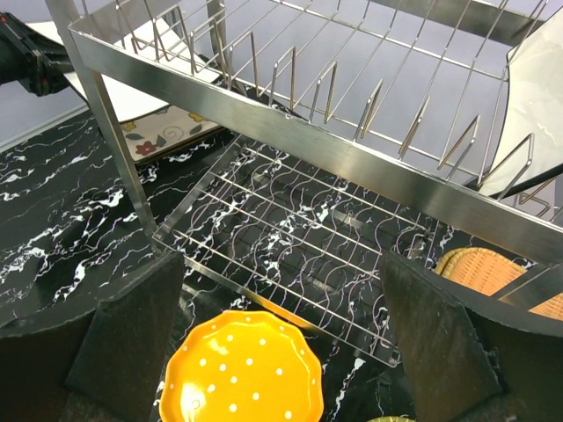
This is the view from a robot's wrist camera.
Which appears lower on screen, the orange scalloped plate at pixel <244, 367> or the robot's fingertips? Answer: the orange scalloped plate at pixel <244, 367>
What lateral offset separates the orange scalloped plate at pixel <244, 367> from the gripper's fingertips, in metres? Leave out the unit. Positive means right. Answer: -0.050
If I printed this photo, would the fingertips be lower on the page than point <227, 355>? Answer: no
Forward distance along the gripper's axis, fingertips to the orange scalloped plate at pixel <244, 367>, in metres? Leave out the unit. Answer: 0.055
